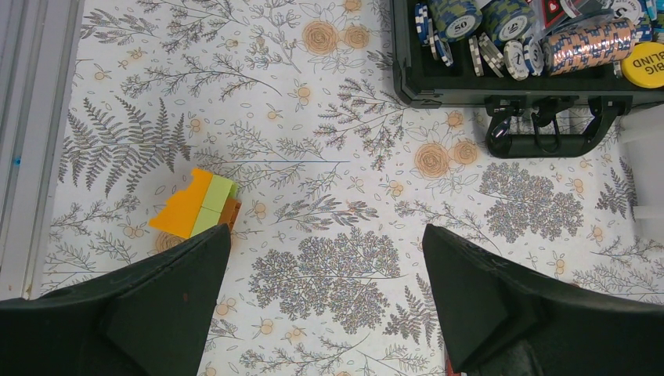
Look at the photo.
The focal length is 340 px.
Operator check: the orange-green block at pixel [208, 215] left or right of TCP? left
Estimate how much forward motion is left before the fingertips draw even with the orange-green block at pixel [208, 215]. 9.8 centimeters
